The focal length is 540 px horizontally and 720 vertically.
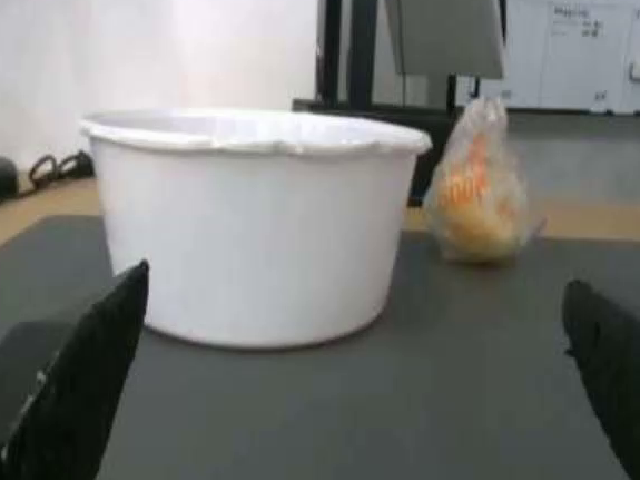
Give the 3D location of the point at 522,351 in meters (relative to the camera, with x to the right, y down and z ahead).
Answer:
(0.124, 0.051, 0.329)

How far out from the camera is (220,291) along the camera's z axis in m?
0.287

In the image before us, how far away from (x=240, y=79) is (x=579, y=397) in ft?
2.056

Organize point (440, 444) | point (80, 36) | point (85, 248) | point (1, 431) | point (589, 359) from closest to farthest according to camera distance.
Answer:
point (1, 431) < point (589, 359) < point (440, 444) < point (85, 248) < point (80, 36)

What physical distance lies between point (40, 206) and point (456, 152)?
429 millimetres

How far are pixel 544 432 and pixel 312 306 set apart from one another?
12.7 cm

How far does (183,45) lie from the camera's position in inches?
31.32

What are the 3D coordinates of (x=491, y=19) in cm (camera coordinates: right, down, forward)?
(53.7, -51.5, 174.6)

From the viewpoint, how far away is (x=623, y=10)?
288.7 cm

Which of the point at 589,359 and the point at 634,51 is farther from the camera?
the point at 634,51

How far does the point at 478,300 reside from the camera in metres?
0.403

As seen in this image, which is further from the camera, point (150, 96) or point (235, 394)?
point (150, 96)

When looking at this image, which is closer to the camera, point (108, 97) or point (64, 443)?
point (64, 443)

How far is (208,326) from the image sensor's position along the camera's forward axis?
0.968 ft

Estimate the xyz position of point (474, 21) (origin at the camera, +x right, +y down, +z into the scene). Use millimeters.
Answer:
(499, -525, 1796)

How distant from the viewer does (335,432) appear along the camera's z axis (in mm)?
243

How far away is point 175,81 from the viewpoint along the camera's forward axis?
2.628 feet

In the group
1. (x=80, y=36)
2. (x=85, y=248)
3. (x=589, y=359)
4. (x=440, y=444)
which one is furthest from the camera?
(x=80, y=36)

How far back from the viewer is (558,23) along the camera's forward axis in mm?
2893

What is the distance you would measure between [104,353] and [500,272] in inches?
16.28

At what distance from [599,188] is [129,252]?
333.7cm

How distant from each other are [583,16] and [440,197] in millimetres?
2879

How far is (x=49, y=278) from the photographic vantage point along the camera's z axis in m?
0.378
